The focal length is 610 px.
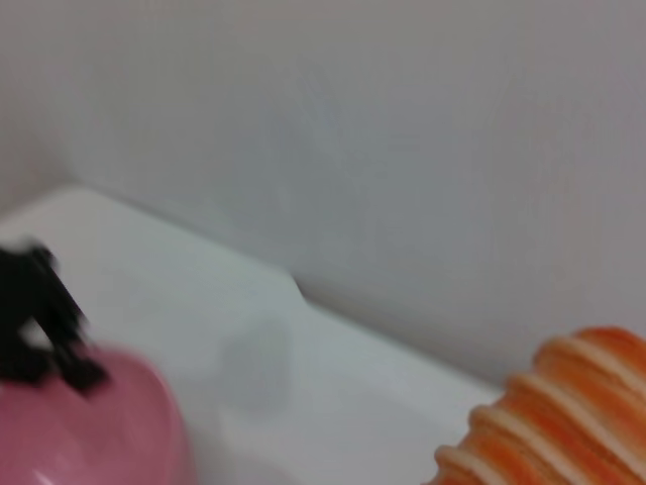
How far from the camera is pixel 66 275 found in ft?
2.071

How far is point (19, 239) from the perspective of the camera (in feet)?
2.292
